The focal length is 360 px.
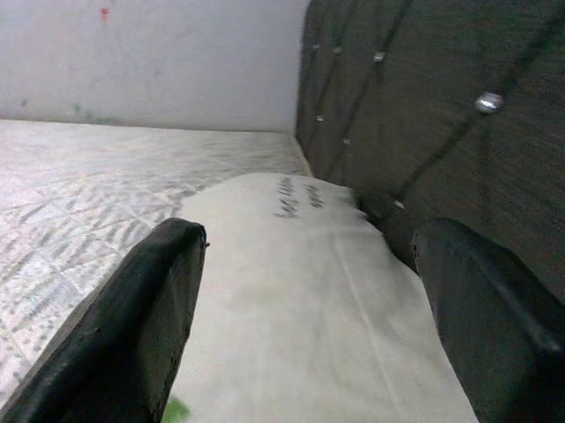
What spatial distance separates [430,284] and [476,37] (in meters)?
0.336

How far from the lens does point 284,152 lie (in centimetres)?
119.0

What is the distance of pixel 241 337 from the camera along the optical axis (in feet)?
0.959

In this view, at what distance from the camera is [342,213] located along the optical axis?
0.485 meters

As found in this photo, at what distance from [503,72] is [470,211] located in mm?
123

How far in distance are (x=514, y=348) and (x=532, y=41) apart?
300mm

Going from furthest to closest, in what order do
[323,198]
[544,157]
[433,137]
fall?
[323,198]
[433,137]
[544,157]

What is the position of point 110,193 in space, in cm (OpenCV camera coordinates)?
(-40.6, -3.1, 84.7)

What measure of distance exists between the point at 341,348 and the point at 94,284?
448 millimetres

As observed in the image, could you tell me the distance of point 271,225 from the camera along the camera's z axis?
16.81 inches

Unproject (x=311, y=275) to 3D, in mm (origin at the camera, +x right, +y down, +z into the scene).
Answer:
(27, 66, 343)

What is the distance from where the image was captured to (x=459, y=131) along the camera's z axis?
358mm

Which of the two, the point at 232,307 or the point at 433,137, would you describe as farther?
the point at 433,137

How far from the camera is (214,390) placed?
26.2cm

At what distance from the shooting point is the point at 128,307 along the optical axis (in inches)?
2.41

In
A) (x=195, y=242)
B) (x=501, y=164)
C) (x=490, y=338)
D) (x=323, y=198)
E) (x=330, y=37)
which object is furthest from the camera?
(x=330, y=37)

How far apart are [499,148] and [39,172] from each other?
1025 mm

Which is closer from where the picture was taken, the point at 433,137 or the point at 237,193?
the point at 433,137

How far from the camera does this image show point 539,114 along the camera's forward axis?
264 mm

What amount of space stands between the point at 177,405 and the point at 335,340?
12.6 cm

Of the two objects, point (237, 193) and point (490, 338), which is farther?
point (237, 193)

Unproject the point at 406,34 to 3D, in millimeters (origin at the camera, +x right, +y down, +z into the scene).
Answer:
(166, -230, 479)

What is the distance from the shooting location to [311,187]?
1.815 ft
